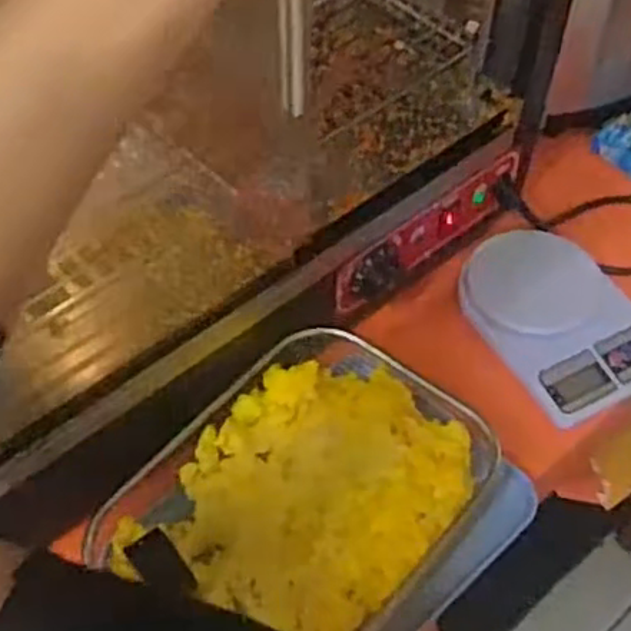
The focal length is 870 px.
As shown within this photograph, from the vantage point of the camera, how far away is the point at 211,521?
2.188ft

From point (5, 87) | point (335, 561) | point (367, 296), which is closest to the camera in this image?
point (5, 87)

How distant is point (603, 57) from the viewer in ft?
3.086

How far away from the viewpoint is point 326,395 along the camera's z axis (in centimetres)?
71.3

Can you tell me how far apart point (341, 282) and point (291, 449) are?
0.153 meters

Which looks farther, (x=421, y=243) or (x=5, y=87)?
(x=421, y=243)

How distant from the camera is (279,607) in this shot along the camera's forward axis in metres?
0.614

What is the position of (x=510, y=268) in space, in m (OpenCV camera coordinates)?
(0.176, -0.042, 0.787)

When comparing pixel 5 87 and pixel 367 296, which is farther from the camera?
pixel 367 296

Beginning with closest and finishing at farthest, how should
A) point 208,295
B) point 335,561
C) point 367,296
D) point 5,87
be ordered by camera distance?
point 5,87, point 335,561, point 208,295, point 367,296

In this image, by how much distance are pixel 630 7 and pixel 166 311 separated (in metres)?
0.574

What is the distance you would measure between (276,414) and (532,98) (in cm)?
36.5

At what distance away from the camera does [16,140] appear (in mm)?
211

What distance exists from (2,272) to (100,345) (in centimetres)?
44.1

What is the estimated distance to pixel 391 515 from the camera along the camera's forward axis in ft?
2.028

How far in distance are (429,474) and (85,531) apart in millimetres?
257

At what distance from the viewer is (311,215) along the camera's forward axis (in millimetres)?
731

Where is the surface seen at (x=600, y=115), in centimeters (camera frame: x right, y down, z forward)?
(31.7, -22.2, 98.2)

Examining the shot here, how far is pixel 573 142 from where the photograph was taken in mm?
985

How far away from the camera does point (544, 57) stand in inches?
30.04

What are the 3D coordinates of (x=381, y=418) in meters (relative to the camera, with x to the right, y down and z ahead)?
(0.054, 0.084, 0.701)

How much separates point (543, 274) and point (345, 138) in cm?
21.8

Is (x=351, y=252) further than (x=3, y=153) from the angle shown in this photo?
Yes
